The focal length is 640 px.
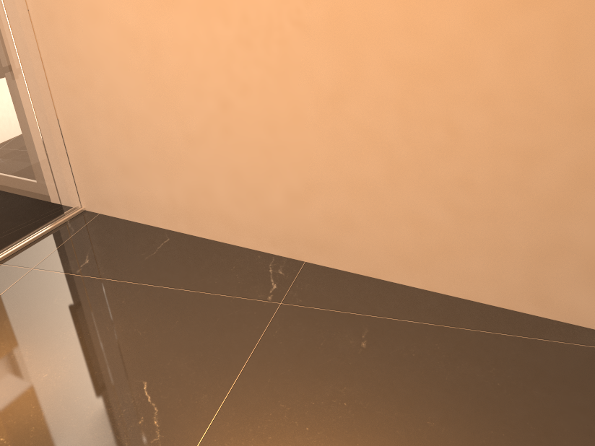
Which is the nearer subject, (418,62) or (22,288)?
(418,62)

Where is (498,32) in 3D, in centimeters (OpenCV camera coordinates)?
(67, -63, 212)

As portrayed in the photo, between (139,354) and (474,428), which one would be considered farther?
(139,354)

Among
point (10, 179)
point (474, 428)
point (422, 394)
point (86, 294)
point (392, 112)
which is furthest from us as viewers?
point (10, 179)

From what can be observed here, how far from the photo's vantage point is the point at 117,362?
2510 mm

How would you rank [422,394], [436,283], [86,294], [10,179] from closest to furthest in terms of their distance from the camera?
[422,394]
[436,283]
[86,294]
[10,179]

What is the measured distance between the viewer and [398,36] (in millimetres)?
2294

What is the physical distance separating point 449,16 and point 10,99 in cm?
220

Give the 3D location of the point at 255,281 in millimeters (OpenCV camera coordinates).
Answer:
(-193, 265, 2931)

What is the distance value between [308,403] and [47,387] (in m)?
1.00

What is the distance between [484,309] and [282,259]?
3.15ft

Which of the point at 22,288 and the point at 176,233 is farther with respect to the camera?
the point at 176,233

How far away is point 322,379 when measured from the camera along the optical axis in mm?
2339

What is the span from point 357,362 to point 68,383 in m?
1.09

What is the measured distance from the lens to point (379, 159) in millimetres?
2576

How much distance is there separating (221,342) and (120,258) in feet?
3.01

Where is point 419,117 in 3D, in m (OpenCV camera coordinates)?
(0.46, -0.39, 2.40)

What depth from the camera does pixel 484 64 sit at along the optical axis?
2.19 m

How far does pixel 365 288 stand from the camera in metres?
2.81

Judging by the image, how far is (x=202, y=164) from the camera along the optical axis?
308 centimetres

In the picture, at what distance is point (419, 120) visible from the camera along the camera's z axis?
2406mm

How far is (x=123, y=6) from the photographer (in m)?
2.87

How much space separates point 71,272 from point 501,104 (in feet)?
6.99
